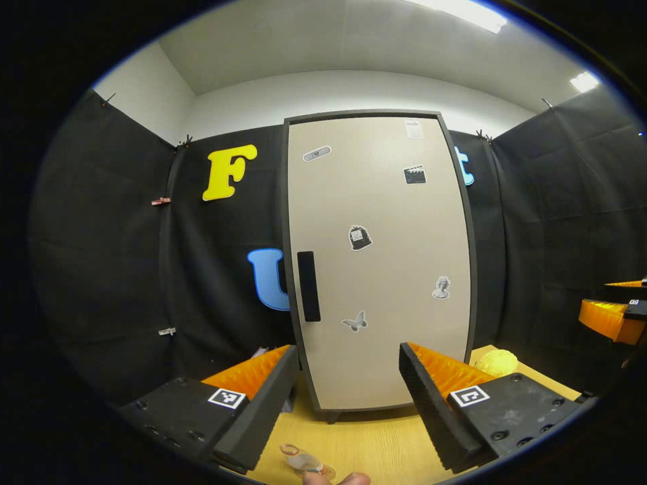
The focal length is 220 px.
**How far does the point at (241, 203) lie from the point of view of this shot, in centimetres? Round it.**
Looks like 95 cm.

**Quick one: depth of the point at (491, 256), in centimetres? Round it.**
Somewhere near 88 cm.

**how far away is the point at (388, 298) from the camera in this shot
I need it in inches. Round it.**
The depth is 15 in.

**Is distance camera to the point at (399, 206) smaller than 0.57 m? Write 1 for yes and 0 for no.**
1

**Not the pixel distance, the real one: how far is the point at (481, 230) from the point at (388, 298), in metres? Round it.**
Roughly 0.88 m.

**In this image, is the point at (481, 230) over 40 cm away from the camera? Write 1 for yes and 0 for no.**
1

